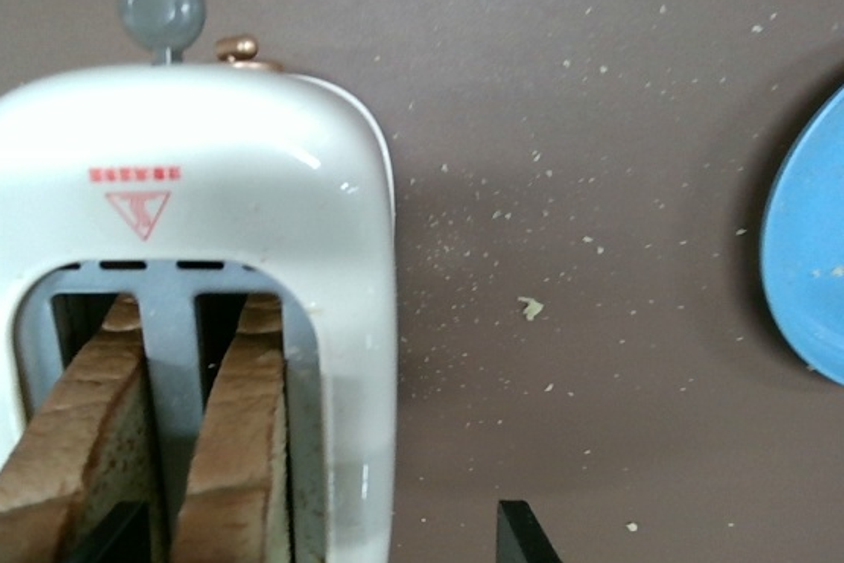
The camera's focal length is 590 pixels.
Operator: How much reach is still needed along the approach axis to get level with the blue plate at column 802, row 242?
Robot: It's 16 cm.
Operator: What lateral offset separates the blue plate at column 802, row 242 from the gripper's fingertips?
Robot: 25 cm right.
